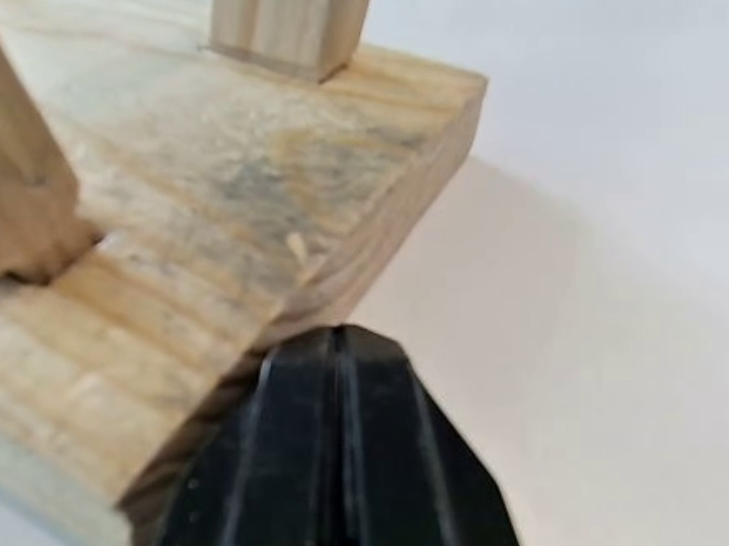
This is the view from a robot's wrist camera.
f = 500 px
[INFO] true distance the surface at (171, 186) to the surface at (88, 425): 5.3 cm.
[INFO] depth reading for the surface at (0, 289): 7.8 cm.
[INFO] farthest of the surface at (299, 93) and the surface at (88, 425): The surface at (299, 93).
[INFO] the surface at (387, 306) depth estimate: 12.4 cm.
[INFO] the surface at (90, 347) depth value: 7.3 cm.
[INFO] the surface at (430, 239) camera depth: 14.7 cm.
[INFO] camera depth of the surface at (171, 186): 10.2 cm.
[INFO] direct distance the surface at (0, 289)–the surface at (430, 239): 10.5 cm.
